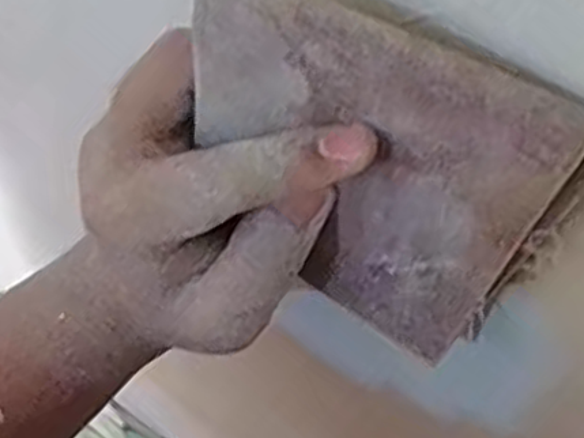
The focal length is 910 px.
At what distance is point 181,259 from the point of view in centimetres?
28.3

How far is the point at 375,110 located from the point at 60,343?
172 millimetres

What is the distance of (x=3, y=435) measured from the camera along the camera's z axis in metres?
0.361

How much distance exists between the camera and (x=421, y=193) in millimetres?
250

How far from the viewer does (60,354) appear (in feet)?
1.120

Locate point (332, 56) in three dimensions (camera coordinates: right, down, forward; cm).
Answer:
(1.0, -3.9, 22.3)

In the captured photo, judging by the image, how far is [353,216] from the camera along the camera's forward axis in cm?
27.3

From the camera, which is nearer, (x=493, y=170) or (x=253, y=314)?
(x=493, y=170)

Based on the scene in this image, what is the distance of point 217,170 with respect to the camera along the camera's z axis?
24.9 cm

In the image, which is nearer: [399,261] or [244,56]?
[244,56]

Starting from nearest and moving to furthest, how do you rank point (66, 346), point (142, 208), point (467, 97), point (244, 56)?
point (467, 97) → point (244, 56) → point (142, 208) → point (66, 346)

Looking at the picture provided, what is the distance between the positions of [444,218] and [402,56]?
57 mm

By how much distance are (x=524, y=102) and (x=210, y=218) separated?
0.093 meters

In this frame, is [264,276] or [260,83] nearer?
[260,83]

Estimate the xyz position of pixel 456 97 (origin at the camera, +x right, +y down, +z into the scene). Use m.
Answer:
(0.038, -0.028, 0.213)

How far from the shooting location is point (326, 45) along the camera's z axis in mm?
221

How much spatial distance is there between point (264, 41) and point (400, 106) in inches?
1.48

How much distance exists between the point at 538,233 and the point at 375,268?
0.196 ft

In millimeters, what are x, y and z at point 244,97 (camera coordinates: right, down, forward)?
(-13, -33, 250)

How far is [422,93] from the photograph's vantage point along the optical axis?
0.217 metres

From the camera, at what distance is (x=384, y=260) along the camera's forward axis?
281mm

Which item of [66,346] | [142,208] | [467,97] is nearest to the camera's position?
[467,97]

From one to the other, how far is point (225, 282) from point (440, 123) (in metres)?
0.089
